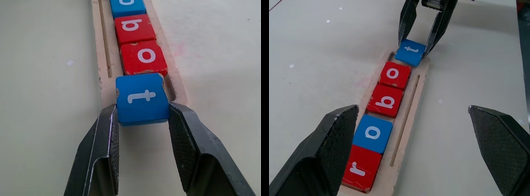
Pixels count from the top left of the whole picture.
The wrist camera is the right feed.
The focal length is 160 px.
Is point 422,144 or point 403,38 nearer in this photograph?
point 422,144

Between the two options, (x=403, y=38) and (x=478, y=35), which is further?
(x=478, y=35)

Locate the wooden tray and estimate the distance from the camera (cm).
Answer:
(411, 102), 18.1 cm

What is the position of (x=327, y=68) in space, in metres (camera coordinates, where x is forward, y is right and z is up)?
(0.205, -0.092, 0.038)

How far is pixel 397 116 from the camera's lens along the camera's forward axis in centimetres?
17.0

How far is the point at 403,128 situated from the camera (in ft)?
0.543

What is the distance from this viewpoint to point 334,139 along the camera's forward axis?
69 mm

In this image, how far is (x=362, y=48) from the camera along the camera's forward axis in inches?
8.74

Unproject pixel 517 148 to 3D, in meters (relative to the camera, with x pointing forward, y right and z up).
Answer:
(0.062, 0.046, -0.020)

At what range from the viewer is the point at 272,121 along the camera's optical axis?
0.553 feet

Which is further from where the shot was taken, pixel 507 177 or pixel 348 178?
pixel 348 178

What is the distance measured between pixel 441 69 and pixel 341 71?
12.6 cm

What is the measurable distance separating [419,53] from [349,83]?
0.308 feet

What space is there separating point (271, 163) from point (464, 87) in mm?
216

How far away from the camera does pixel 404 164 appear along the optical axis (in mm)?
150

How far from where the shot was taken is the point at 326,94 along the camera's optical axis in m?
0.187

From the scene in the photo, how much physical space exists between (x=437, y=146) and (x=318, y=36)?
0.217m

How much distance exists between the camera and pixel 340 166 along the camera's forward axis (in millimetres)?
75
